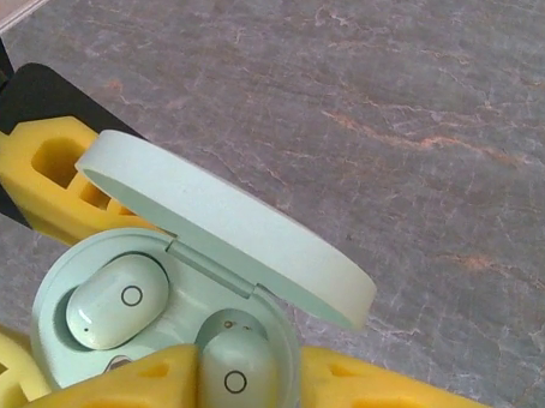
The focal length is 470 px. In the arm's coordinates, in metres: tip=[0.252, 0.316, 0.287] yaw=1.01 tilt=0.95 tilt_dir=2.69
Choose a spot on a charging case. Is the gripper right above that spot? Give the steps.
Charging case: at (228, 251)
Going straight down, the gripper lands at: (250, 369)
Error right in the picture ≈ 0.000 m
Error up in the picture ≈ 0.015 m
Picture right, in the arm's axes = (cos(yaw), sin(yaw)) = (cos(1.01), sin(1.01)) = (0.532, 0.847)
Picture up, in the arm's axes = (-sin(yaw), cos(yaw)) = (-0.847, 0.532)
Move = error right * picture right + error up * picture up = 0.000 * (0.532, 0.847) + 0.015 * (-0.847, 0.532) = (-0.013, 0.008) m
Goal = tip + move = (0.252, 0.316) + (-0.013, 0.008) = (0.239, 0.324) m
Length of the move = sqrt((-0.013)^2 + 0.008^2) = 0.015 m
Lined up (within 0.02 m)? 0.015 < 0.02, so yes
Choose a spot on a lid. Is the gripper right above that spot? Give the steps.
Lid: at (215, 220)
Going straight down, the gripper lands at: (250, 369)
Error right in the picture ≈ -0.001 m
Error up in the picture ≈ 0.017 m
Picture right, in the arm's axes = (cos(yaw), sin(yaw)) = (cos(1.01), sin(1.01)) = (0.532, 0.847)
Picture up, in the arm's axes = (-sin(yaw), cos(yaw)) = (-0.847, 0.532)
Move = error right * picture right + error up * picture up = -0.001 * (0.532, 0.847) + 0.017 * (-0.847, 0.532) = (-0.015, 0.008) m
Goal = tip + move = (0.252, 0.316) + (-0.015, 0.008) = (0.237, 0.324) m
Length of the move = sqrt((-0.015)^2 + 0.008^2) = 0.017 m
Lined up (within 0.02 m)? 0.017 < 0.02, so yes
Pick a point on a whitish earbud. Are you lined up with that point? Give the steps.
Whitish earbud: at (125, 295)
Going straight down, the gripper lands at: (250, 369)
Error right in the picture ≈ -0.025 m
Error up in the picture ≈ 0.013 m
Picture right, in the arm's axes = (cos(yaw), sin(yaw)) = (cos(1.01), sin(1.01)) = (0.532, 0.847)
Picture up, in the arm's axes = (-sin(yaw), cos(yaw)) = (-0.847, 0.532)
Move = error right * picture right + error up * picture up = -0.025 * (0.532, 0.847) + 0.013 * (-0.847, 0.532) = (-0.024, -0.014) m
Goal = tip + move = (0.252, 0.316) + (-0.024, -0.014) = (0.228, 0.302) m
Length of the move = sqrt((-0.024)^2 + (-0.014)^2) = 0.028 m
Lined up (within 0.02 m)? 0.028 >= 0.02, so no
